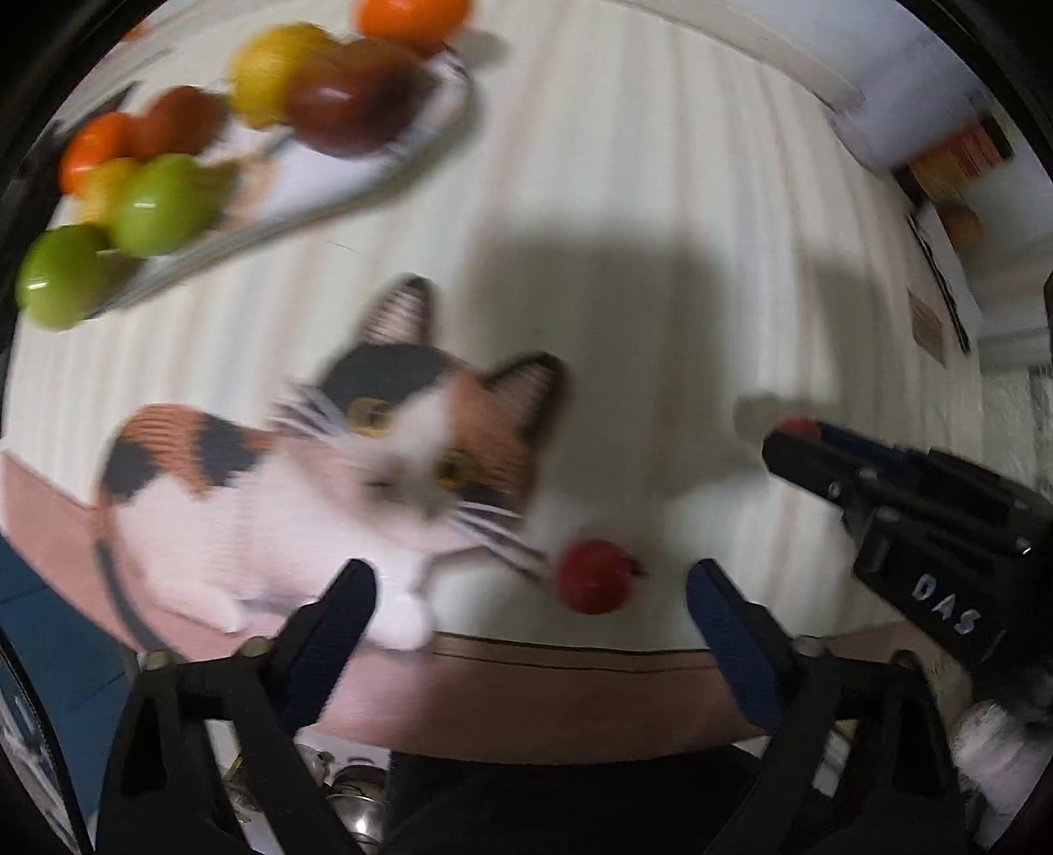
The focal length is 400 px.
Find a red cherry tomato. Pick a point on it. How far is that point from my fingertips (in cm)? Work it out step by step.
Where the fingertips would meet: at (528, 552), depth ≈ 13.1 cm
Red cherry tomato: at (593, 574), depth ≈ 15.4 cm
Forward = object depth − fingertip depth = 15.4 − 13.1 = 2.3 cm
Right of the fingertips ≈ 2.6 cm
Down from the fingertips ≈ 1.6 cm
Total distance = √(forward² + right² + down²) = √(2.3² + 2.6² + 1.6²) = 3.8 cm
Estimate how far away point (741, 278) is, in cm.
17.8
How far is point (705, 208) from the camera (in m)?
0.18
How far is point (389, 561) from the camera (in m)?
0.16
